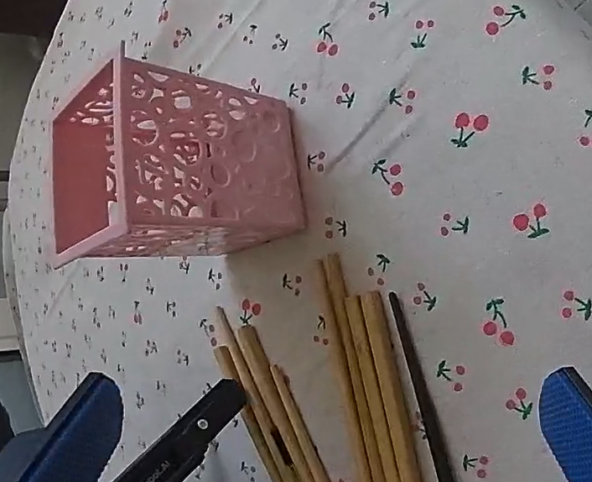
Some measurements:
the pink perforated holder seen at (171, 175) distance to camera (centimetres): 19.4
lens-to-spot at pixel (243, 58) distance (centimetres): 28.1
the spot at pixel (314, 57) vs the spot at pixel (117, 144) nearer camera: spot at pixel (117, 144)
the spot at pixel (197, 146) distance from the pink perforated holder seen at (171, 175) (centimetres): 2.0
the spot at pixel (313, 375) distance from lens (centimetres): 24.7
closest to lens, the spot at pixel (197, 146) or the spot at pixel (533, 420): spot at pixel (533, 420)
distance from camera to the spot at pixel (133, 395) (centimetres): 37.2
